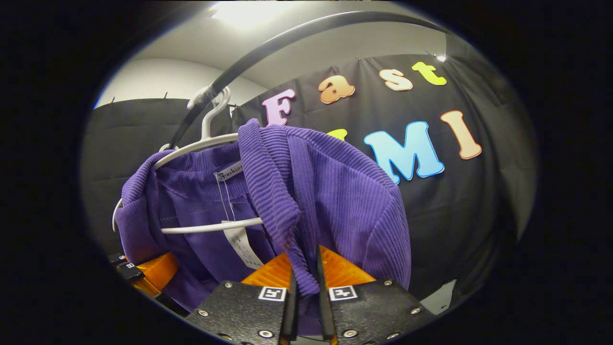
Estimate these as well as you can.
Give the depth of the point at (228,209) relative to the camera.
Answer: 160 millimetres
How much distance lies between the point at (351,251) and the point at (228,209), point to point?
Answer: 141 millimetres
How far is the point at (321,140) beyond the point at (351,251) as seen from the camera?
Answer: 28 millimetres
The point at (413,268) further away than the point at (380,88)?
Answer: no
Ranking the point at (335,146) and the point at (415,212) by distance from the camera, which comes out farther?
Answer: the point at (415,212)
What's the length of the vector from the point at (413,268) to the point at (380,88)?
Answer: 1187 millimetres
